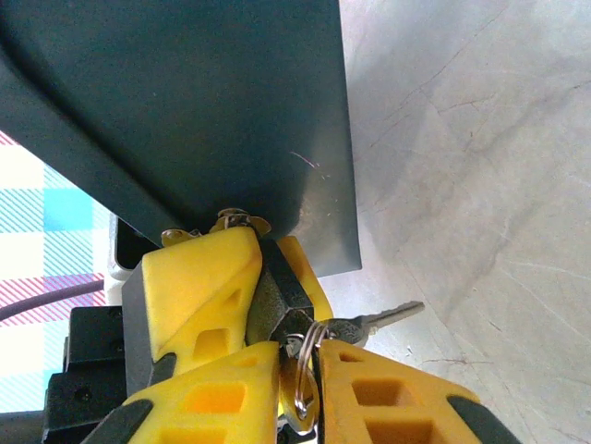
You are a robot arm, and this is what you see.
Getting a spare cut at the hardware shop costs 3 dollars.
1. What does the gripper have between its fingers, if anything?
It is holding a metal ring with a key on it.
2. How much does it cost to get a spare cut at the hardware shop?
It costs 3 dollars.
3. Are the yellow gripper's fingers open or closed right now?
Closed, or nearly so
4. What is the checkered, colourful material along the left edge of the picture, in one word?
Cloth
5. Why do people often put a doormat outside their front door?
So that visitors can wipe dirt off their shoes before coming in.
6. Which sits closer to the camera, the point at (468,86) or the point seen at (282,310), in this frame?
Pretty sure it's the point seen at (282,310).
